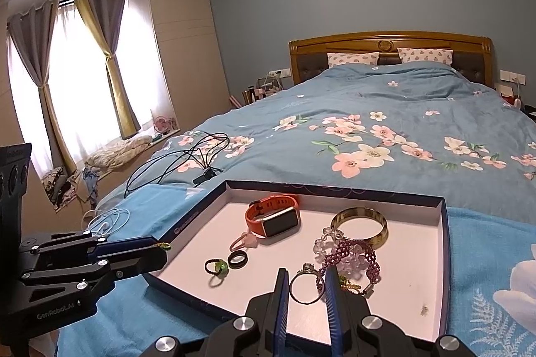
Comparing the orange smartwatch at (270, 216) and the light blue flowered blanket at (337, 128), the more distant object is the light blue flowered blanket.
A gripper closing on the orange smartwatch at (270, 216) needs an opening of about 6 cm.
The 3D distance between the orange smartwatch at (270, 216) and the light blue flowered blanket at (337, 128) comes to 49 cm.
